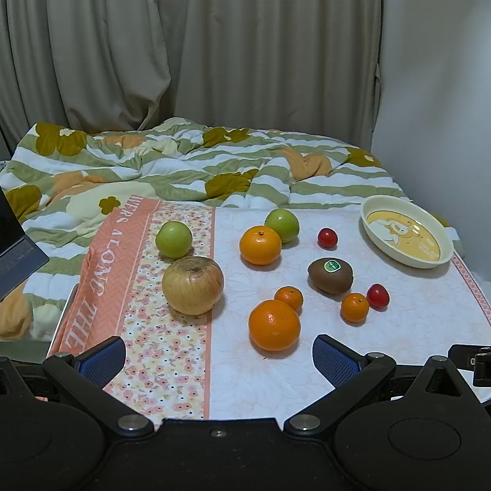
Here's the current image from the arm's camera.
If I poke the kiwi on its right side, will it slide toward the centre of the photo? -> Yes
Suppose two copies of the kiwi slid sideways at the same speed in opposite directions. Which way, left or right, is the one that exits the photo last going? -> Left
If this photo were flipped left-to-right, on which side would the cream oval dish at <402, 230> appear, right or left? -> Left
